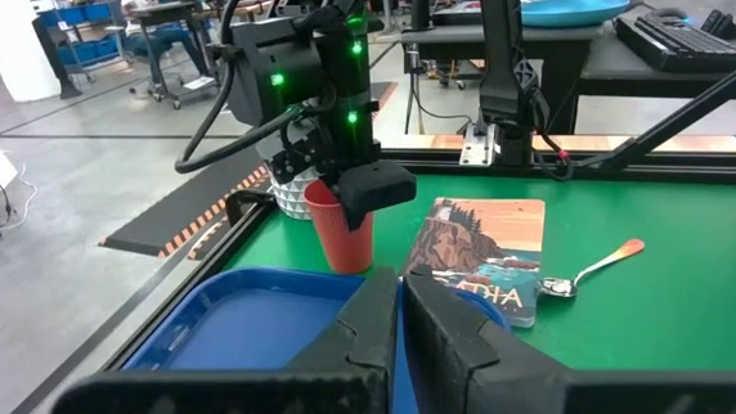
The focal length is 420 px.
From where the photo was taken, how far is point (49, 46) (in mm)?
5217

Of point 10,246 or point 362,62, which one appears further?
point 10,246

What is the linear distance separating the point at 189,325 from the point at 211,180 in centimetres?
279.7

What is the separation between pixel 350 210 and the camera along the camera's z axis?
1.221 feet

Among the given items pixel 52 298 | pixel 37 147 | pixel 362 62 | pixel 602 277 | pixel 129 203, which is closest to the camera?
pixel 362 62

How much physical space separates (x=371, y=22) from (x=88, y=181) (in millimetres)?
3795

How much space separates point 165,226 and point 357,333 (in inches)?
112.60

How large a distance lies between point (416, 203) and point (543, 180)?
232 mm

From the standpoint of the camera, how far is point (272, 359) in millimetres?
456

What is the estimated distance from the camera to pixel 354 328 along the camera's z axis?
0.07 meters

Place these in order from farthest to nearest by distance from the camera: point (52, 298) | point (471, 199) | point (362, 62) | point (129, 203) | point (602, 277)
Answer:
point (129, 203) → point (52, 298) → point (471, 199) → point (602, 277) → point (362, 62)

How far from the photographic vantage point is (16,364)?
178.5cm

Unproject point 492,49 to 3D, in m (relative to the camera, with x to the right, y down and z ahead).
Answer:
(0.171, -0.217, 0.576)

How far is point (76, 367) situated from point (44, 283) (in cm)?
80.7

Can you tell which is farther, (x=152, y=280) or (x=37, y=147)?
(x=37, y=147)

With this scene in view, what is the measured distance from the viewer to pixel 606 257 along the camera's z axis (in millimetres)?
547

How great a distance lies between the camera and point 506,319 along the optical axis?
46.3 cm

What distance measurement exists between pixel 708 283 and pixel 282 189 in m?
0.59

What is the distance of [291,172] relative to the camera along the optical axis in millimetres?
386

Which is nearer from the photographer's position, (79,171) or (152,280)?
(152,280)

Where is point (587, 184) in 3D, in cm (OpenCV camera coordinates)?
(37.4, -3.8, 71.5)

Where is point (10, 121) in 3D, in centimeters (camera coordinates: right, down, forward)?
(-436.6, -104.7, 496.5)

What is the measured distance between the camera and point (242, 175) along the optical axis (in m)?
3.11
